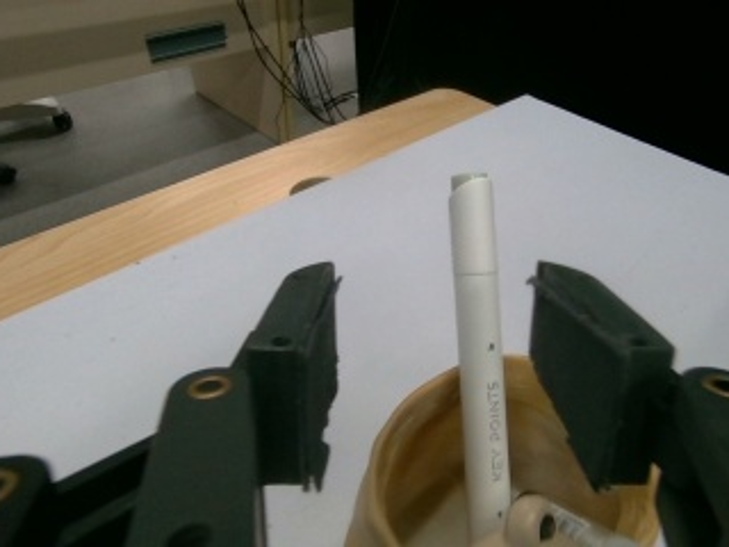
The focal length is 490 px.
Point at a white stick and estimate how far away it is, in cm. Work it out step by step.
Pixel: (472, 199)
Edge pixels: (458, 358), (499, 356)
Span in the image = sqrt((499 - 458)^2 + (358 - 356)^2) = 41 px
True span: about 1.1 cm
Distance from the camera = focal length * true span / span in the image = 490 * 1.1 / 41 = 13.1 cm
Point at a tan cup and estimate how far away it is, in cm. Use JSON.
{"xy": [411, 504], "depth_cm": 14.0}
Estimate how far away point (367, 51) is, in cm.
137.4
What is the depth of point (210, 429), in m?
0.060
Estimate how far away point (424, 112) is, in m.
0.506
